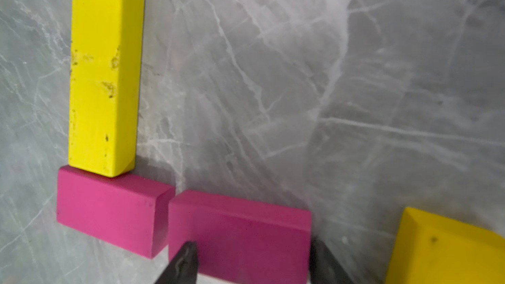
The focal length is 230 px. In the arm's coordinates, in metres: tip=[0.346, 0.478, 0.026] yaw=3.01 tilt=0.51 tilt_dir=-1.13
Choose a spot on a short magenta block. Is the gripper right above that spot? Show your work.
Short magenta block: at (251, 238)
Where the gripper would land: (245, 254)
Error right in the image: about 0.004 m
Error up in the image: about 0.011 m
Image right, in the arm's axes = (cos(yaw), sin(yaw)) = (cos(3.01), sin(3.01)) = (-0.991, 0.131)
Image up, in the arm's axes = (-sin(yaw), cos(yaw)) = (-0.131, -0.991)
Move = error right * image right + error up * image up = 0.004 * (-0.991, 0.131) + 0.011 * (-0.131, -0.991) = (-0.005, -0.010) m
Goal = tip + move = (0.346, 0.478) + (-0.005, -0.010) = (0.341, 0.468) m
Distance to move = sqrt((-0.005)^2 + (-0.010)^2) = 0.011 m
Lined up (within 0.02 m)? 0.011 < 0.02, so yes
